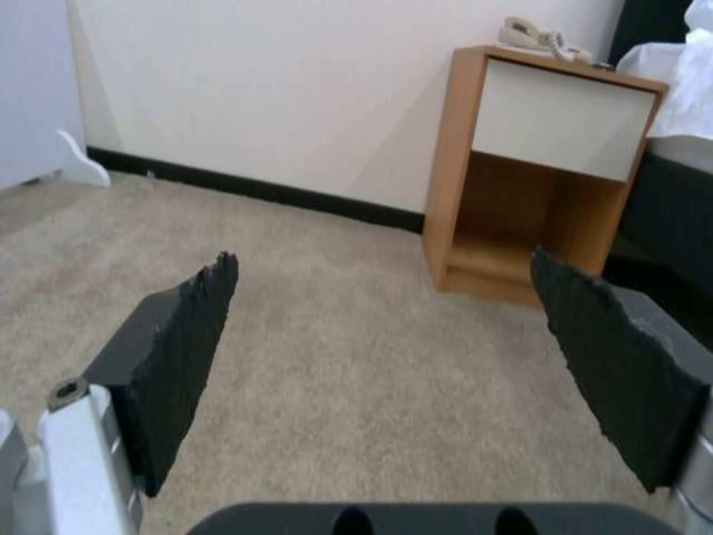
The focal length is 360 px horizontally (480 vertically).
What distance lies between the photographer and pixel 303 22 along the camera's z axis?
1.034 metres

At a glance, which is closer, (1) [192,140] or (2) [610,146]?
(2) [610,146]

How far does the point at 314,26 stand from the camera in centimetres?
103.5

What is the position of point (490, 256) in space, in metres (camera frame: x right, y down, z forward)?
(0.349, -0.020, 0.948)

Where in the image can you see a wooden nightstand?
[535, 163]

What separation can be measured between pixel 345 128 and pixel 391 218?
26.3cm

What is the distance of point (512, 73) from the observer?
2.485 ft

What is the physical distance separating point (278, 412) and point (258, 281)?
1.065 feet

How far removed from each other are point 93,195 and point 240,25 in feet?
1.816

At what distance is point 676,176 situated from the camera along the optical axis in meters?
0.761

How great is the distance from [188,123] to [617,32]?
4.124 ft

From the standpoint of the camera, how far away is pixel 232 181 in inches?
46.75

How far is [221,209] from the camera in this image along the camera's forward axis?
1094 millimetres

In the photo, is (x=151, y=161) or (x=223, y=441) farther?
(x=151, y=161)

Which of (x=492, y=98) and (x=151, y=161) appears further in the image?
(x=151, y=161)

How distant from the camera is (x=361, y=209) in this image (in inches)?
47.12

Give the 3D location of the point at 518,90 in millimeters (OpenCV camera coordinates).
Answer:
(342, -281, 767)

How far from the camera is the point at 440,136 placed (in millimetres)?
1092
